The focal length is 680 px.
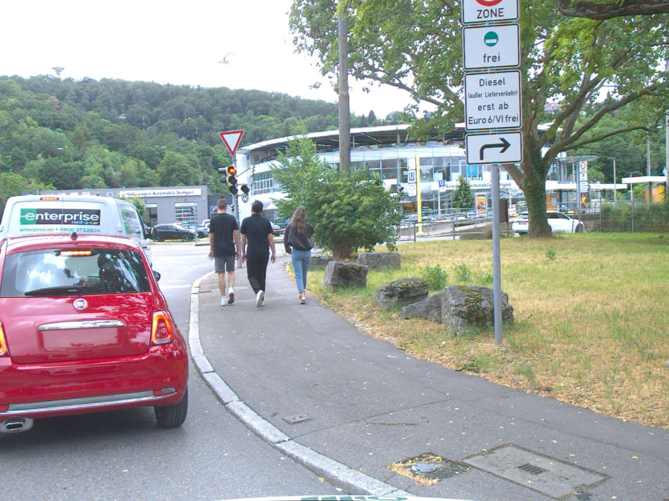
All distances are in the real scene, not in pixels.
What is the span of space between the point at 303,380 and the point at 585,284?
23.2 ft

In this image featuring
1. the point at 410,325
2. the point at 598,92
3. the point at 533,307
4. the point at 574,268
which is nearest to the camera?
the point at 410,325

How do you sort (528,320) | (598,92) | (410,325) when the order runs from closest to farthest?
(528,320) < (410,325) < (598,92)

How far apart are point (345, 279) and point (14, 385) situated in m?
8.25

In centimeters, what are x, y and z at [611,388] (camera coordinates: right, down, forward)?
(227, 108, 559)

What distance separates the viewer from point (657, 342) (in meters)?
7.00

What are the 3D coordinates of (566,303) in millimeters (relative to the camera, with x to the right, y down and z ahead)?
(3372, 732, 9883)

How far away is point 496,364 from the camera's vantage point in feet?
21.8

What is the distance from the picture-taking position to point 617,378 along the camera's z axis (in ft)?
19.1

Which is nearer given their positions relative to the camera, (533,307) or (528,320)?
(528,320)

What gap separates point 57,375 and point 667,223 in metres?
31.9

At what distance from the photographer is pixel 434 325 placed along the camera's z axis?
351 inches

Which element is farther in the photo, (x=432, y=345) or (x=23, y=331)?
(x=432, y=345)

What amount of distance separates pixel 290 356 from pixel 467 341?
6.50ft

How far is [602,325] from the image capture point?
314 inches

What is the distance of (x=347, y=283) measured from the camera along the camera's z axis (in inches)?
485

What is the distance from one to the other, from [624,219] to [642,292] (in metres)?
26.5

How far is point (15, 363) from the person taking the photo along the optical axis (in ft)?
14.7

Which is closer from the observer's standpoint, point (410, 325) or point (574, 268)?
point (410, 325)

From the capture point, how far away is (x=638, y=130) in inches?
1196

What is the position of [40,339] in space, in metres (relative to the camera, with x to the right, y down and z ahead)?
(-2.03, 0.58, 4.61)

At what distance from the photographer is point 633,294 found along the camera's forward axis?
1045 cm

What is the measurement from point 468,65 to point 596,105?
22.5m
